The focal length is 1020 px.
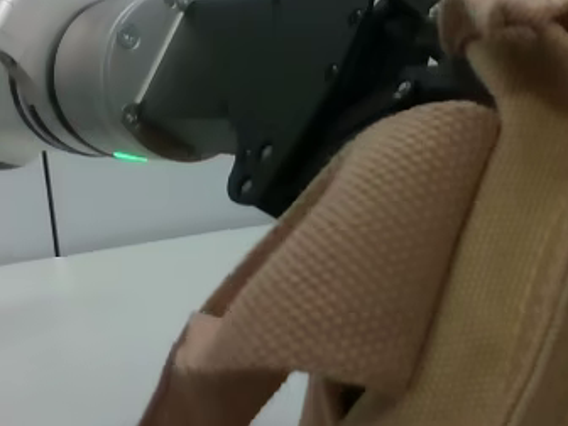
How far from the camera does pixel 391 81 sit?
251 mm

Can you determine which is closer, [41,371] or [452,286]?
[452,286]

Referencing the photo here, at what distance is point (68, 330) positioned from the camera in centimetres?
76.8

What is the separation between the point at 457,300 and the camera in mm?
161

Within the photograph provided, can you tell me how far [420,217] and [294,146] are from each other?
0.10 meters

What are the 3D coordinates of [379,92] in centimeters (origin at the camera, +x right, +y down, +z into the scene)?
(2.4, -3.0, 25.3)

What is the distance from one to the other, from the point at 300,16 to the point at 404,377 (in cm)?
14.2

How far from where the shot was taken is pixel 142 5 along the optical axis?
0.33 m

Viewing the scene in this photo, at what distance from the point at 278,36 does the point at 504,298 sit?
14.6 cm

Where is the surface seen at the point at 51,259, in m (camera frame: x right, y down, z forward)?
(-0.197, 0.039, 0.893)

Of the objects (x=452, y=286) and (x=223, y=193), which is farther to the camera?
(x=223, y=193)

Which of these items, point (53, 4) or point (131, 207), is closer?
point (53, 4)

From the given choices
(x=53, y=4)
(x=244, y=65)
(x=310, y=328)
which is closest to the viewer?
(x=310, y=328)

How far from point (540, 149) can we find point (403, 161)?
0.02 meters

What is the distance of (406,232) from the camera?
15.9cm

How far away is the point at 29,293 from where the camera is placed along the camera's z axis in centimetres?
83.2

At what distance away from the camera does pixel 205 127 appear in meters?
0.30

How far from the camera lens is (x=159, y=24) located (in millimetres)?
330

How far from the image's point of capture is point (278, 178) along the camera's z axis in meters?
0.26

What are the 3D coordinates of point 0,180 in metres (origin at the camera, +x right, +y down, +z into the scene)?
(-0.232, -0.028, 0.864)

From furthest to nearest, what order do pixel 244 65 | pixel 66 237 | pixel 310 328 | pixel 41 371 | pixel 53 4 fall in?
pixel 66 237, pixel 41 371, pixel 53 4, pixel 244 65, pixel 310 328

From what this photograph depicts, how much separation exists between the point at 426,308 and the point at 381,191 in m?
0.02

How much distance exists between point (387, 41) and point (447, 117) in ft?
0.32
